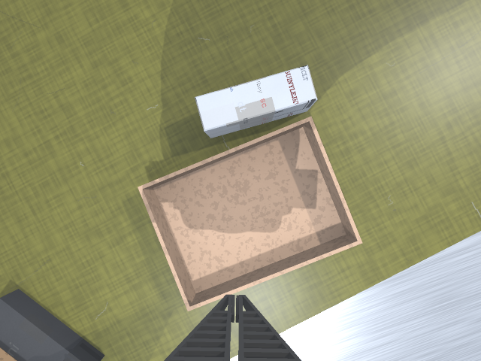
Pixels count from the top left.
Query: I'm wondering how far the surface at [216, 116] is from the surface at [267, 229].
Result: ~89 millimeters
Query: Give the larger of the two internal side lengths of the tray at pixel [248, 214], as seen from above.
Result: ~119 millimeters
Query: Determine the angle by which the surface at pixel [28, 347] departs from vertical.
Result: ~90 deg
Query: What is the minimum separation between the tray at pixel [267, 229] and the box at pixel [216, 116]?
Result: ~8 millimeters
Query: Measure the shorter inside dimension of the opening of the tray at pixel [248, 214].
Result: ~85 millimeters
